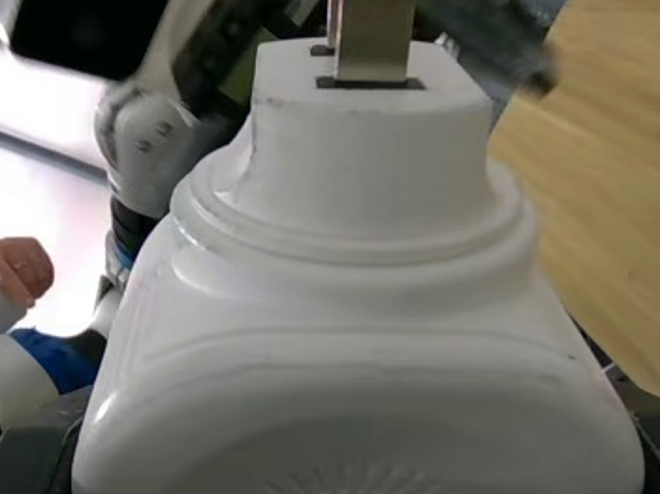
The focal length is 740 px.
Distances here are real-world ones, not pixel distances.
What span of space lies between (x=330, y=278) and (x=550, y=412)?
0.89 inches

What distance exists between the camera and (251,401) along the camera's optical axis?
0.202 feet

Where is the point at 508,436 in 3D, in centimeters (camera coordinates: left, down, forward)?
(-1.6, 1.7, 6.6)

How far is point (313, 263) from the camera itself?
67 mm

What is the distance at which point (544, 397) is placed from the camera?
0.212 feet

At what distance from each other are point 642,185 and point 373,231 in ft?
1.573

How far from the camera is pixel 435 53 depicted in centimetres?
8.5

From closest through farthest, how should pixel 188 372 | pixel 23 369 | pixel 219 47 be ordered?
pixel 188 372, pixel 219 47, pixel 23 369

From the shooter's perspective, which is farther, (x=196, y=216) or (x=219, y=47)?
(x=219, y=47)

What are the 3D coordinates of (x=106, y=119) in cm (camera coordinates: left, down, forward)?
(7.7, -4.4, 25.3)

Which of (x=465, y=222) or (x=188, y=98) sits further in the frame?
(x=188, y=98)

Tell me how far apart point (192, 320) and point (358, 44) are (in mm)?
31

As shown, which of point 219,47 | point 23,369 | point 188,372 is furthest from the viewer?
point 23,369

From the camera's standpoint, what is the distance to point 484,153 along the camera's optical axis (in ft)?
0.239

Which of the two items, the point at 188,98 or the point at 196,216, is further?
the point at 188,98

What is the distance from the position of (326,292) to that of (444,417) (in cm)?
1.5

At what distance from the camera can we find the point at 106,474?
6.3 centimetres

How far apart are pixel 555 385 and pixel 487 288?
1.1cm

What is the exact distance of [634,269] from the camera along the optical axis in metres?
0.475

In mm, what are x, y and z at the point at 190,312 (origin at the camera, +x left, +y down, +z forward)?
(13, 6, 68)

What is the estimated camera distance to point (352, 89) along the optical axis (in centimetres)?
7.3

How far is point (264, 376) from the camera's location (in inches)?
2.43
